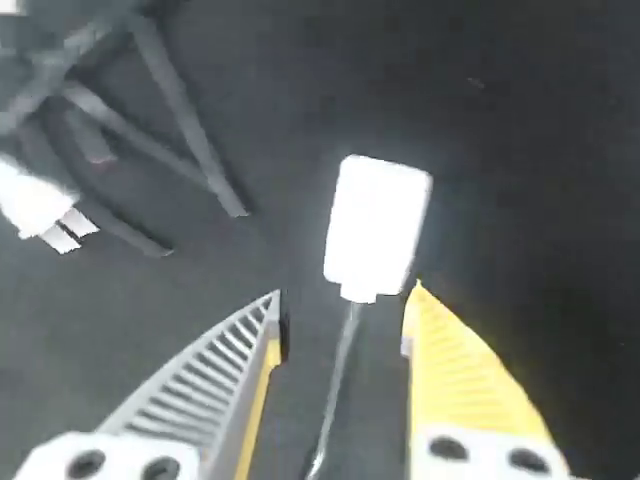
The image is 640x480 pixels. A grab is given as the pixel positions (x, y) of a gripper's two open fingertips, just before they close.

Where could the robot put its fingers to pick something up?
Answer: [[311, 213], [438, 238]]

